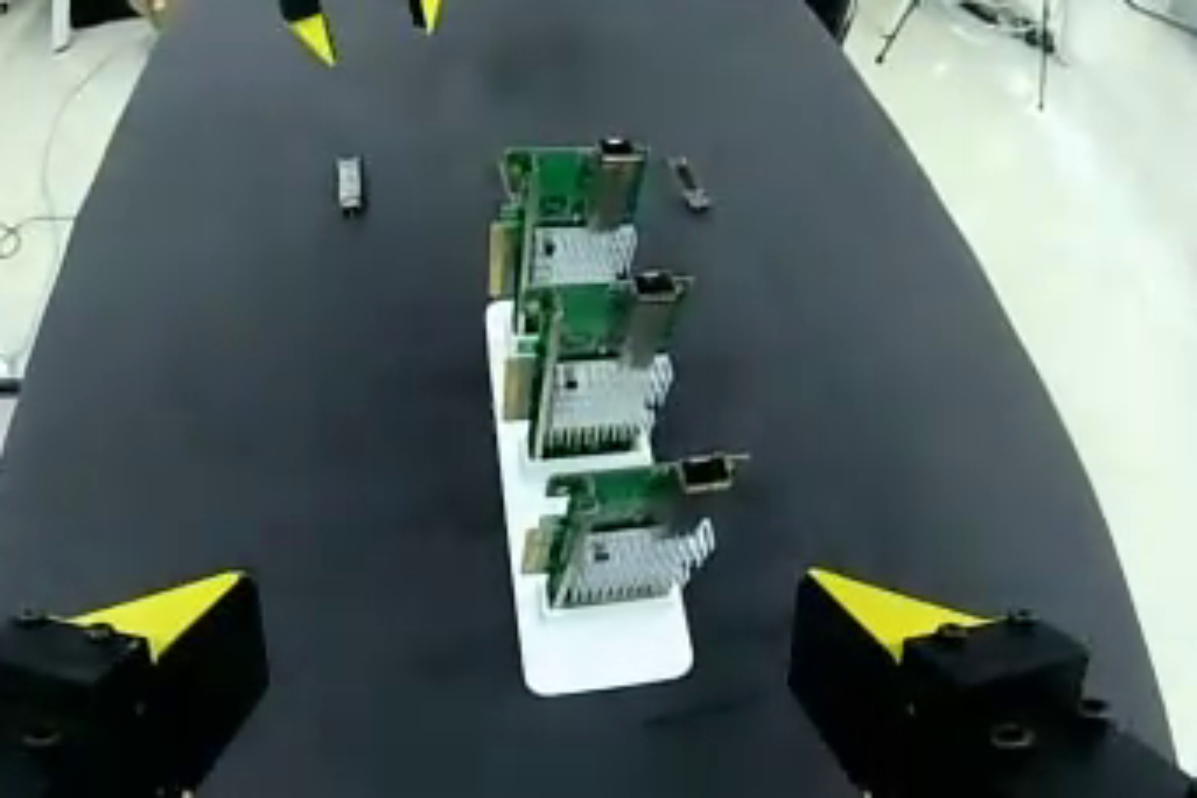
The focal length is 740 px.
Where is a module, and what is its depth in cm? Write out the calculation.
Position in the image: (589, 369)
Endpoints: (509, 364), (670, 364)
Size in pixels = 670 - 509 = 161 px
Real size ≈ 6.5 cm
Depth = focal length * real size / size in pixels = 740 * 6.5 / 161 = 29.9 cm
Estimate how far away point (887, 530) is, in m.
0.366
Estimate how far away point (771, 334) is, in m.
0.443
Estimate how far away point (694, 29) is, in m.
0.655
